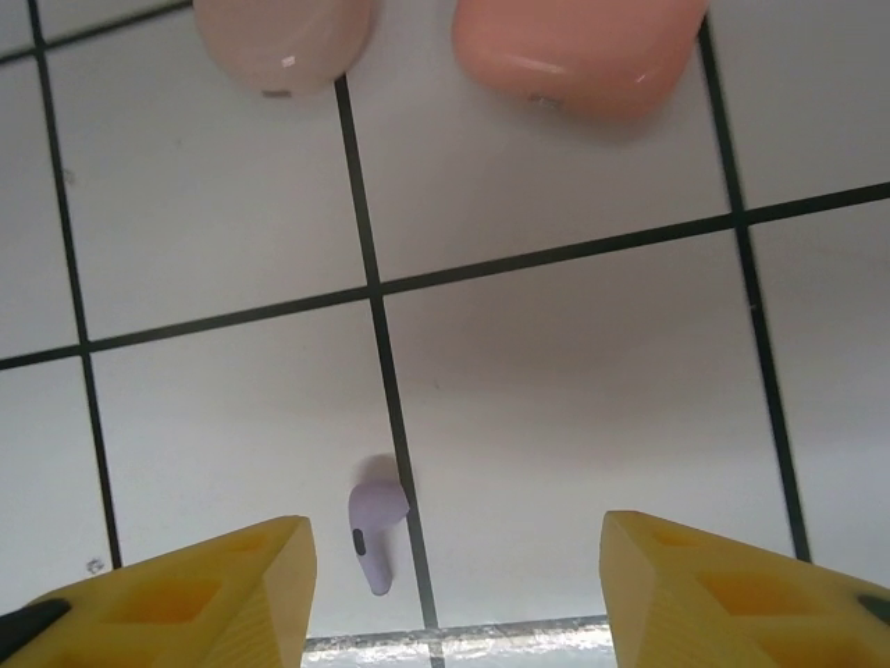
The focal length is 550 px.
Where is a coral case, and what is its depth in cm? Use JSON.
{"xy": [577, 48], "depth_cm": 12.9}
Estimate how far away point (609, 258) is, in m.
0.147
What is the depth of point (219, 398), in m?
0.168
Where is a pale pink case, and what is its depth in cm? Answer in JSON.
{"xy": [280, 34], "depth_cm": 14.5}
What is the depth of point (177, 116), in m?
0.171
